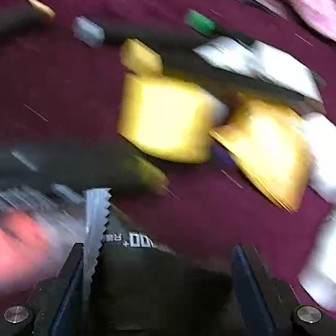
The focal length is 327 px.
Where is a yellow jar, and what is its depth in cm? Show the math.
Pixel: (164, 118)
Opposite edges: (160, 158), (180, 79)
Size in pixels = √((180 - 160)² + (158 - 79)²) = 81 px
True size ≈ 4.1 cm
Depth = focal length × true size / size in pixels = 327 × 4.1 / 81 = 16.6 cm
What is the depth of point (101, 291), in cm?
11.9
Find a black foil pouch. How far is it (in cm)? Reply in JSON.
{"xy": [159, 288], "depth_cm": 12.4}
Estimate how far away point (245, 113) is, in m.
0.20
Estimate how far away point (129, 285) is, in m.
0.12
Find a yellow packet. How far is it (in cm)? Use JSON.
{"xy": [270, 150], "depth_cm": 20.2}
